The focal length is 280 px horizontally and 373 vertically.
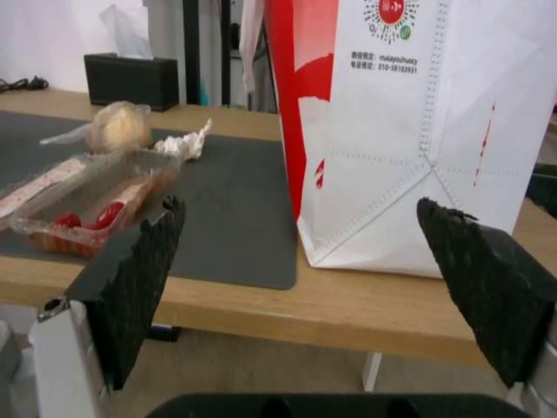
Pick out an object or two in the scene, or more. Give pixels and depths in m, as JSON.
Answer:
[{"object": "bag", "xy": [417, 127], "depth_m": 0.263}]

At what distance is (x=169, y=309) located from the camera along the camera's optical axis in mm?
263

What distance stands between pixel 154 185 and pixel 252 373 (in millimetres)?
948

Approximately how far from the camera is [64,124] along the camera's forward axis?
1.976ft

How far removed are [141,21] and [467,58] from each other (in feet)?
2.552

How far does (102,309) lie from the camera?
69mm

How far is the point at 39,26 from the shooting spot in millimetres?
841

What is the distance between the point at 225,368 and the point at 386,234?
1050 millimetres

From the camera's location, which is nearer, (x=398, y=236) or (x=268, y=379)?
(x=398, y=236)

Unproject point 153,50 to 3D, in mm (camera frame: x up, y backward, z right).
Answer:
(379, -892, -402)

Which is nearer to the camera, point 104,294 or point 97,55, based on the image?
point 104,294

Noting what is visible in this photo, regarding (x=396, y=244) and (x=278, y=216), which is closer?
(x=396, y=244)

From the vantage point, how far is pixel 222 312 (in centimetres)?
26.2

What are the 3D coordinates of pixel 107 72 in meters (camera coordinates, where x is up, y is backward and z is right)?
(0.272, -0.742, -0.458)

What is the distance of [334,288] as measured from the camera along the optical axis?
29.6cm

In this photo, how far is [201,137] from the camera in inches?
20.64

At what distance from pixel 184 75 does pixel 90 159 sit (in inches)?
25.34

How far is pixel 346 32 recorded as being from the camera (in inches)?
9.90
